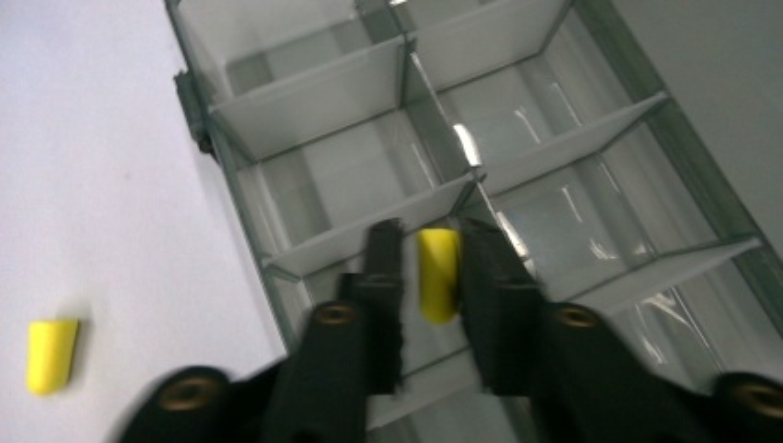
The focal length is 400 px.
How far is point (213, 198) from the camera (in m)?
0.153
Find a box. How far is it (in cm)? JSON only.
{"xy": [591, 174], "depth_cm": 15.5}
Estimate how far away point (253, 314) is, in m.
0.144
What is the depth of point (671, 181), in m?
0.154
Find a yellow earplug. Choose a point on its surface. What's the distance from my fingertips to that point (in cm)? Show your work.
Where the fingertips would meet: pixel (422, 252), depth ≈ 11.2 cm
Yellow earplug: pixel (440, 274), depth ≈ 9.1 cm
Ahead = object depth − fingertip depth = 9.1 − 11.2 = -2.1 cm
Right of the fingertips ≈ 0.2 cm
Down from the fingertips ≈ 0.3 cm
Straight-line distance = √(ahead² + right² + down²) = √((-2.1)² + 0.2² + 0.3²) = 2.1 cm
